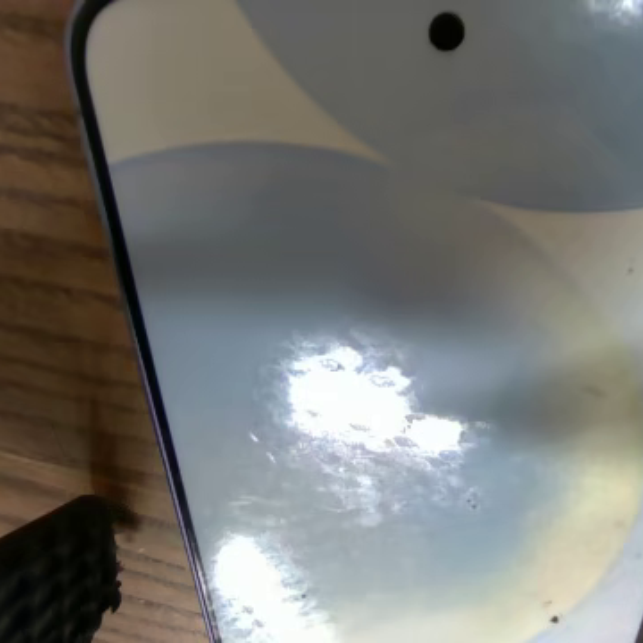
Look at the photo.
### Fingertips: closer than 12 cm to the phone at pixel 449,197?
yes

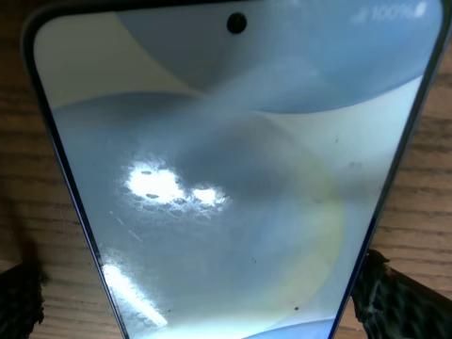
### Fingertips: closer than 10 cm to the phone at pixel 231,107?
yes

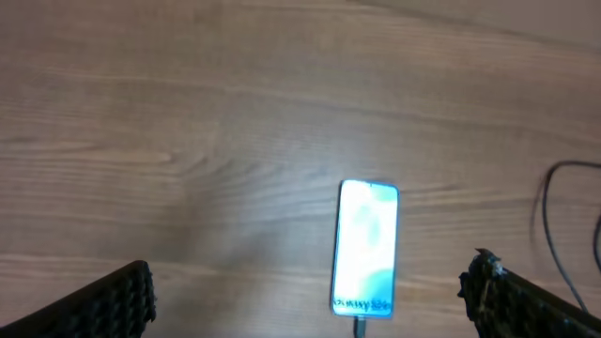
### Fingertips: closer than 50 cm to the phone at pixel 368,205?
yes

